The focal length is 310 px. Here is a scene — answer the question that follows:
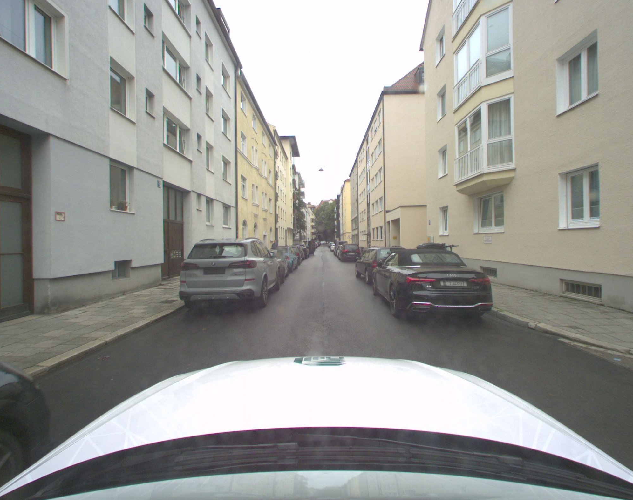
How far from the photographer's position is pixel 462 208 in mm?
12794

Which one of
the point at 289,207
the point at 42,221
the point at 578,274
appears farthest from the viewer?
the point at 289,207

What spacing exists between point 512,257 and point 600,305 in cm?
317

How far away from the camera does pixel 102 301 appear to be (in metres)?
8.03

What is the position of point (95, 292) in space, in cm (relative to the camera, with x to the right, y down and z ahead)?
(-569, 107, 794)

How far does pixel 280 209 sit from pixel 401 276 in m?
38.7

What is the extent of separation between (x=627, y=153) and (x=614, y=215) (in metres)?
1.18

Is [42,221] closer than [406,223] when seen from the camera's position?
Yes

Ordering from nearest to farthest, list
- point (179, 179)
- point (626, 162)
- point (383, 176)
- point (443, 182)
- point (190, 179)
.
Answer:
1. point (626, 162)
2. point (179, 179)
3. point (190, 179)
4. point (443, 182)
5. point (383, 176)

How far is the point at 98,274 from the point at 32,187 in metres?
2.50

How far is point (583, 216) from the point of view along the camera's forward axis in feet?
23.1

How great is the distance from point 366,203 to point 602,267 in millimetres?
33902

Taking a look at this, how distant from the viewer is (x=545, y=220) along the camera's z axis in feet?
26.6

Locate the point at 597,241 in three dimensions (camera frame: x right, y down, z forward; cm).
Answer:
(598, -18, 660)

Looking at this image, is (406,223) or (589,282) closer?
(589,282)

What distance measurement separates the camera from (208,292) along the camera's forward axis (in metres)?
6.86

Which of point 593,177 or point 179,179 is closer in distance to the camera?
point 593,177

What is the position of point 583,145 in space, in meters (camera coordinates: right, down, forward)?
(5.93, -2.29, 6.82)

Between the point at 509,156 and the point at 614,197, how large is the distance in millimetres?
3909

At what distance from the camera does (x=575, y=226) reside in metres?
7.40

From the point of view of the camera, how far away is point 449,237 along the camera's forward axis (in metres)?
14.1

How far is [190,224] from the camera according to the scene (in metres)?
13.7

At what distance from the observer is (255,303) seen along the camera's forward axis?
7571mm
